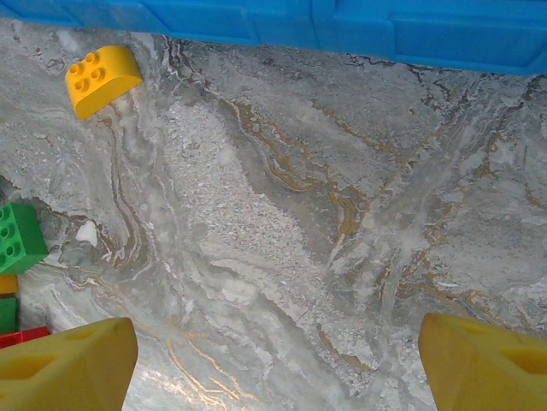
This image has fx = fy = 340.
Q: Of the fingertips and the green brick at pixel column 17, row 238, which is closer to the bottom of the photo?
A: The fingertips
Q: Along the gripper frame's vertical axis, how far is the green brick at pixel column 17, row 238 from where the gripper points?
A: 5.8 cm down
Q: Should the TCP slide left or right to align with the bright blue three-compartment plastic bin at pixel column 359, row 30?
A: Right
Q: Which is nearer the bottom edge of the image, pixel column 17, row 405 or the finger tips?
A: Pixel column 17, row 405
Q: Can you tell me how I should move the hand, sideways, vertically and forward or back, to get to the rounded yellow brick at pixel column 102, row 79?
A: 13.2 cm left; 5.1 cm up; 20.2 cm forward
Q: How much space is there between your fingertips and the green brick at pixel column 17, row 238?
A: Roughly 25.4 cm
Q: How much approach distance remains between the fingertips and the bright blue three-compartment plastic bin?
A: Roughly 12.5 cm
